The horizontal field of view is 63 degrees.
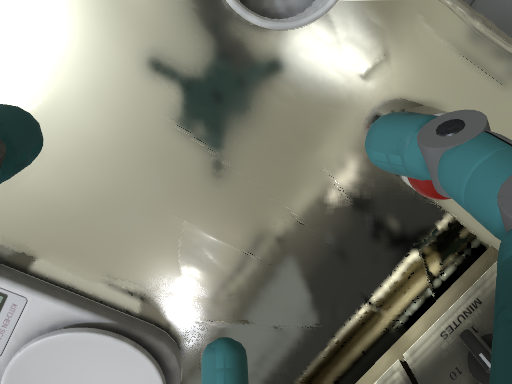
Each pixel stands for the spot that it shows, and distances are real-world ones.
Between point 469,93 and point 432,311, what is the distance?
199mm

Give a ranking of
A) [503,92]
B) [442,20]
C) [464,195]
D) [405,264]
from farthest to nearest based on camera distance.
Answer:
[405,264]
[503,92]
[442,20]
[464,195]

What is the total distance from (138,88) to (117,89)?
0.015 metres

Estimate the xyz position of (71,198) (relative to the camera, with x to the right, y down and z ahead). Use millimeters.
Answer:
(-150, 5, 337)

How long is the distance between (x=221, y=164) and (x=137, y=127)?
71mm

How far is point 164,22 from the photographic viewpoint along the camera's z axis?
0.297 metres

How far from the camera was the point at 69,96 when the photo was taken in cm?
30.9

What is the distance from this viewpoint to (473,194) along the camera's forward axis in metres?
0.104

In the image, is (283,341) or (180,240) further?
(283,341)

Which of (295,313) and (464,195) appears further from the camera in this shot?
(295,313)

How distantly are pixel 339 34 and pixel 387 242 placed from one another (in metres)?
0.187

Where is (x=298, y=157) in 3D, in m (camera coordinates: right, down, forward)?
(0.035, -0.028, 0.342)

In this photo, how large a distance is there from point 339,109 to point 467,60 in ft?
0.350

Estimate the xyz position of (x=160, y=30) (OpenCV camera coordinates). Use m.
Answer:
(-0.069, -0.116, 0.299)

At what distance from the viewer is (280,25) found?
10.27 inches

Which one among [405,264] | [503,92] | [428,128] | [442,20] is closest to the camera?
[428,128]

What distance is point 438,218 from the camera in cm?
37.5

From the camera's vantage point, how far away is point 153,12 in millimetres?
294

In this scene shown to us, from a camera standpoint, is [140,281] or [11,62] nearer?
[11,62]

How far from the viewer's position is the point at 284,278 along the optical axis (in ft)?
1.255

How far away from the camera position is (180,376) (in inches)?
15.17

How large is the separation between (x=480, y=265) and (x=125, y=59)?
34.6 centimetres

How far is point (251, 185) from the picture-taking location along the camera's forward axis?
13.67 inches
